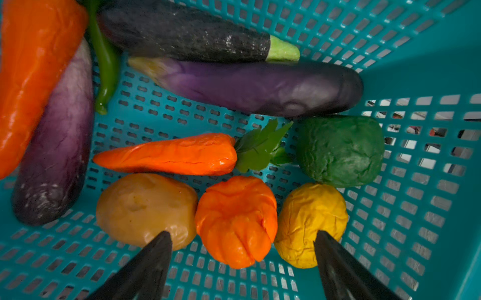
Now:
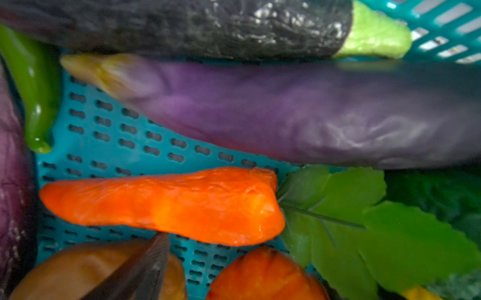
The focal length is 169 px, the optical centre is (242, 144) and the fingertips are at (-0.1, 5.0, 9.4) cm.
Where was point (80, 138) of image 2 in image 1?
[124, 109]
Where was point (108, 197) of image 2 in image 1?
[138, 150]
